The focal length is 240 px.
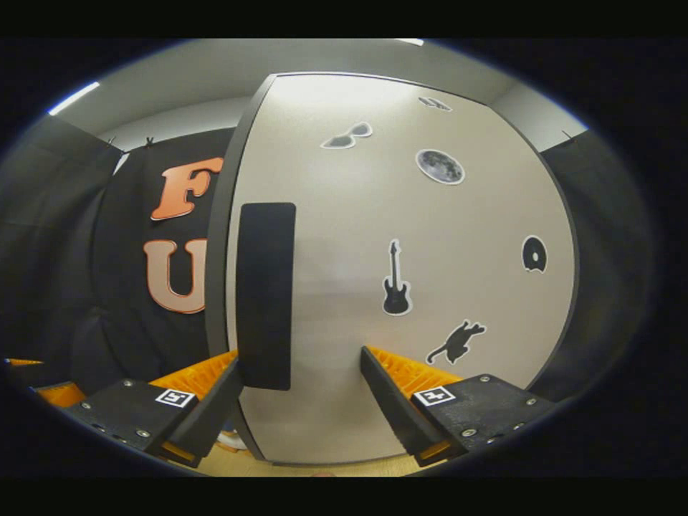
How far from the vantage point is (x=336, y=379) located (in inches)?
6.17

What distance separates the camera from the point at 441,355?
0.569ft

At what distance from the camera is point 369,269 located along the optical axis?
175 mm

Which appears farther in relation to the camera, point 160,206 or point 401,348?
point 160,206

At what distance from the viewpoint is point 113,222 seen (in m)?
0.646

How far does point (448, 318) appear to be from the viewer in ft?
0.588

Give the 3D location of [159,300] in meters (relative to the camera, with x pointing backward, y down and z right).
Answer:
(-0.636, 0.182, -0.683)

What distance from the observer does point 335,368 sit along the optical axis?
0.158m

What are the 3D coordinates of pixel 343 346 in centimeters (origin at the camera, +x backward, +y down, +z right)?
(-16.2, 7.6, 0.2)

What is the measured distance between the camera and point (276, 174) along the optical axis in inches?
6.96

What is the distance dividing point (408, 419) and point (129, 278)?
106.1cm

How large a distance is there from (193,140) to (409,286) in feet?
3.833

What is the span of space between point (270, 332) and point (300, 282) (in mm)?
55

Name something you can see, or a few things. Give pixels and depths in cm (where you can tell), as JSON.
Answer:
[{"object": "handle", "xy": [265, 294], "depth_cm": 11.9}, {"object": "moon", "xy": [440, 166]}, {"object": "cat", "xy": [456, 341], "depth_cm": 17.7}, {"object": "guitar", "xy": [391, 283], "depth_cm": 17.6}]

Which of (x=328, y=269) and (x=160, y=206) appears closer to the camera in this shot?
(x=328, y=269)

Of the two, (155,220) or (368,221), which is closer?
(368,221)

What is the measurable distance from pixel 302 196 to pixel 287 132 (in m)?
0.087

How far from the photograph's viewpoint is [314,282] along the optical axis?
166 mm
